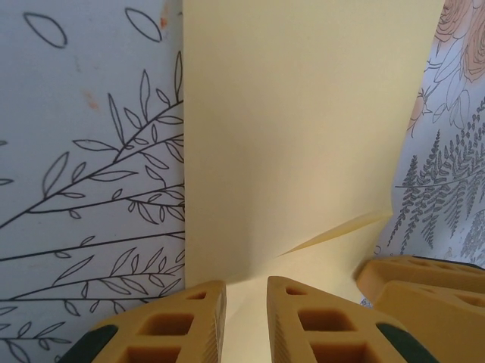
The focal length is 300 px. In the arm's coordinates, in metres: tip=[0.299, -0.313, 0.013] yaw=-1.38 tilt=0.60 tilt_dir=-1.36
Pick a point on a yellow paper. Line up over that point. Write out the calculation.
Yellow paper: pixel (300, 90)
Spot straight below the gripper: (239, 286)
Offset right in the picture ≈ 0.022 m
Offset up in the picture ≈ 0.059 m
Picture right, in the arm's axes = (cos(yaw), sin(yaw)) = (cos(-1.38), sin(-1.38)) = (0.190, -0.982)
Picture up, in the arm's axes = (-sin(yaw), cos(yaw)) = (0.982, 0.190)
Move = offset right × picture right + offset up × picture up = 0.022 × (0.190, -0.982) + 0.059 × (0.982, 0.190) = (0.062, -0.010) m
Target = tip + move = (0.299, -0.313) + (0.062, -0.010) = (0.361, -0.323) m
Distance to move = √(0.062² + (-0.010)²) = 0.063 m
Lined up before moving (within 0.02 m)? 0.063 ≥ 0.02, so no
